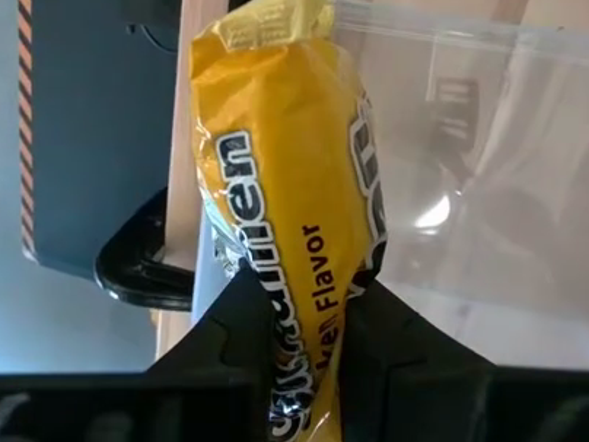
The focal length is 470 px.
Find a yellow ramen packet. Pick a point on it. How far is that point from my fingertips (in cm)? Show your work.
Where the fingertips would meet: at (299, 282), depth ≈ 11.0 cm
Yellow ramen packet: at (279, 102), depth ≈ 7.6 cm
Forward = object depth - fingertip depth = 7.6 - 11.0 = -3.4 cm
Right of the fingertips ≈ -0.6 cm
Down from the fingertips ≈ -3.5 cm
Distance = sqrt(forward^2 + right^2 + down^2) = sqrt((-3.4)^2 + (-0.6)^2 + (-3.5)^2) = 4.9 cm
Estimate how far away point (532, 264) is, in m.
0.21
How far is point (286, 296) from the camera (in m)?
0.08
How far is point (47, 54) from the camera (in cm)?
109.1
